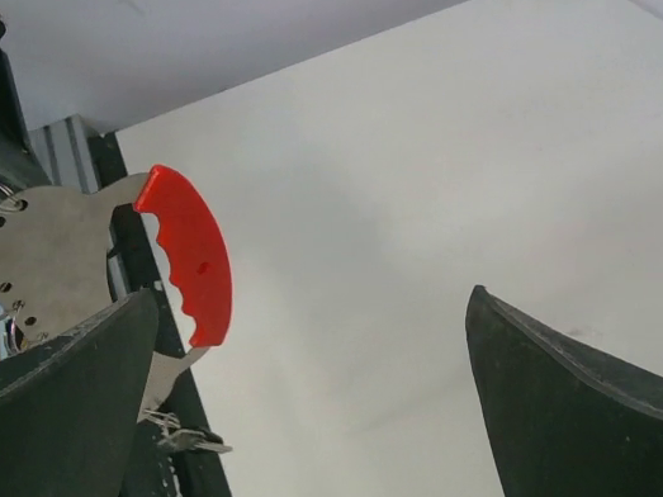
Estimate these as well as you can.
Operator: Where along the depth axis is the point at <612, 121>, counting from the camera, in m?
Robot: 0.614
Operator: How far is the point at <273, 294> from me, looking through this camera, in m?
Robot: 0.525
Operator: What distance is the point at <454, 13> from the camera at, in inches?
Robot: 30.3
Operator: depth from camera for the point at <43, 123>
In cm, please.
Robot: 70.7
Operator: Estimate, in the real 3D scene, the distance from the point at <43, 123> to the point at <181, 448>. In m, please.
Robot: 0.499
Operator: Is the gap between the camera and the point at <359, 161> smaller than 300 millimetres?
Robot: Nope.
